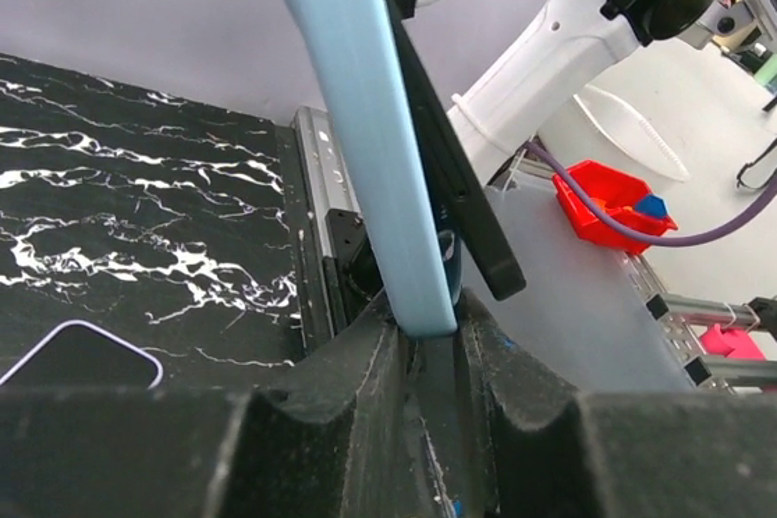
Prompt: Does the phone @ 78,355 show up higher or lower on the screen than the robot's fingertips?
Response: Lower

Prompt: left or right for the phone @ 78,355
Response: Left

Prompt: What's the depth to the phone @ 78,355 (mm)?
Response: Roughly 358 mm

